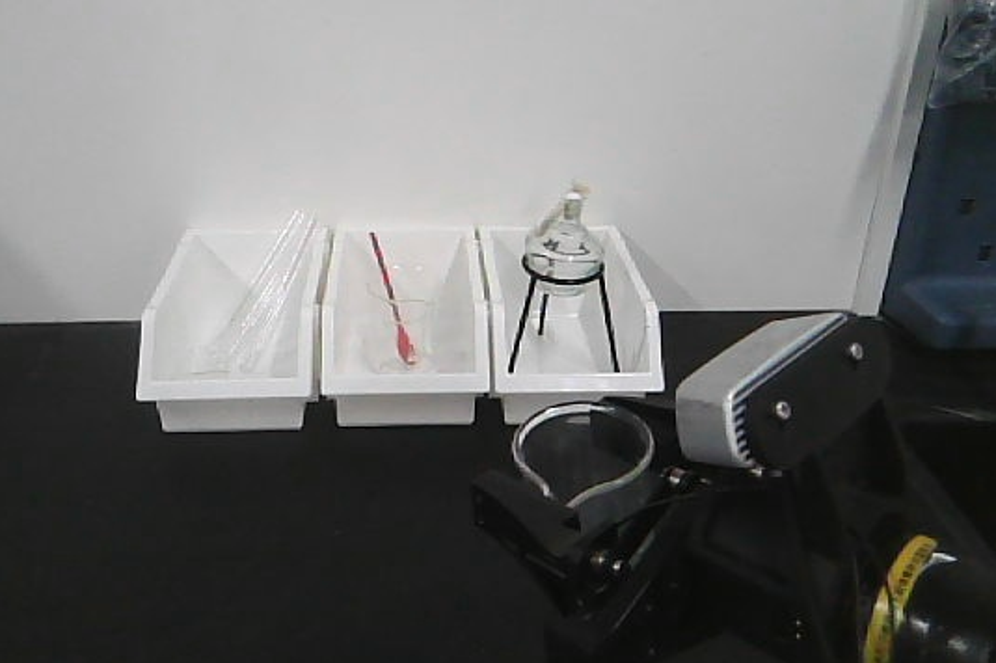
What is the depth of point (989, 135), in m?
0.962
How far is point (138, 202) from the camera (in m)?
0.991
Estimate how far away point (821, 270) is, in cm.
106.2
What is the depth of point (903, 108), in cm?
96.7
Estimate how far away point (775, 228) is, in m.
1.038
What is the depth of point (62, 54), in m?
0.935
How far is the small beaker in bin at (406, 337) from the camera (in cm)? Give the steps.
Actual size ≈ 7.0 cm
Endpoints: (373, 337), (438, 337)
Apparent size = 438 - 373 = 65 px
Focal length ≈ 920 px
Depth = focal length × actual size / apparent size = 920 × 7.0 / 65 = 99.1 cm
